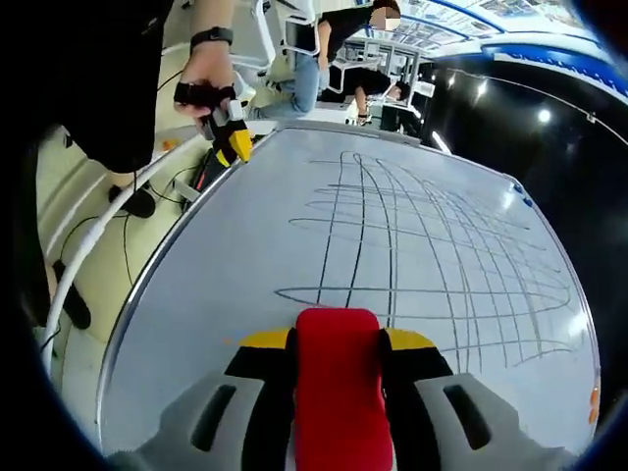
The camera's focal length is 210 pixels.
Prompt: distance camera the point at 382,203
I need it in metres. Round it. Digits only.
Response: 0.23

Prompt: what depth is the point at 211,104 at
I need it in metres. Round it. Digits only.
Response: 0.22

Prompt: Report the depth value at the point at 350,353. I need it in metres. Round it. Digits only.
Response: 0.11

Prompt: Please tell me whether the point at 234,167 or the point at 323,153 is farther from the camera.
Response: point at 323,153

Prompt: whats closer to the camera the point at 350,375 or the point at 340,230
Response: point at 350,375

